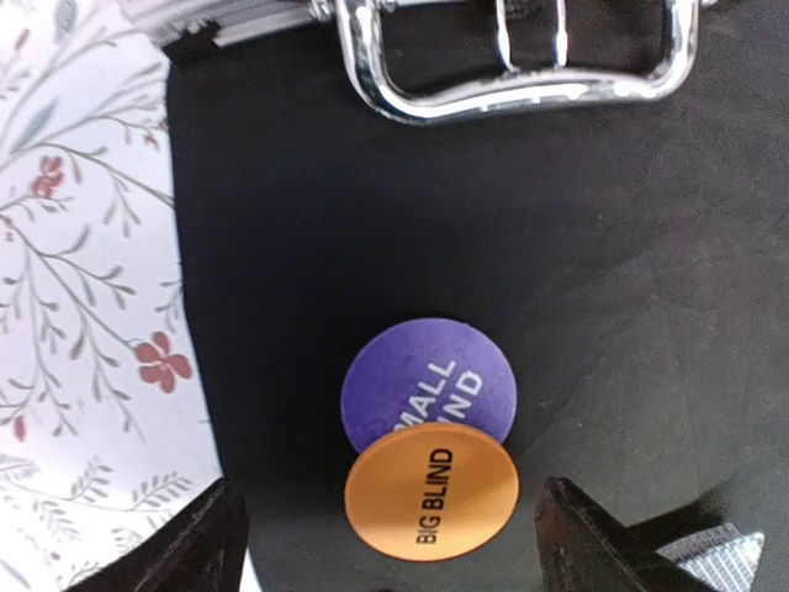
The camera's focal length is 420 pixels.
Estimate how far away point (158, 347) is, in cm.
10.9
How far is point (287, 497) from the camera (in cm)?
11.2
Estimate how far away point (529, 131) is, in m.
0.106
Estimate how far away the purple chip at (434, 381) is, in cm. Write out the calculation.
True span ≈ 4.5 cm
Edge pixels: (342, 388), (513, 376)
Apparent span = √((513 - 342)² + (388 - 376)²) = 171 px
Distance = focal length · true span / apparent span = 420 · 4.5 / 171 = 11.1 cm
